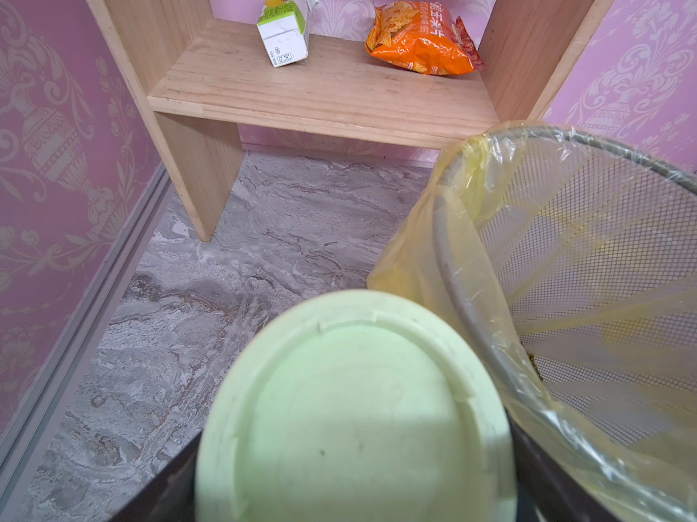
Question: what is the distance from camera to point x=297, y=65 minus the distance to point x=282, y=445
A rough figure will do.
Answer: 28 cm

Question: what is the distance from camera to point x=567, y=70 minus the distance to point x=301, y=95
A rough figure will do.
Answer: -8 cm

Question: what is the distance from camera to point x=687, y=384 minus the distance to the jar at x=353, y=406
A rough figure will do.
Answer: 12 cm

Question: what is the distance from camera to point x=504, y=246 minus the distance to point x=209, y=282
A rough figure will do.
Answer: -13 cm

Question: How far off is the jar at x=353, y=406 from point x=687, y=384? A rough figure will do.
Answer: 27 cm

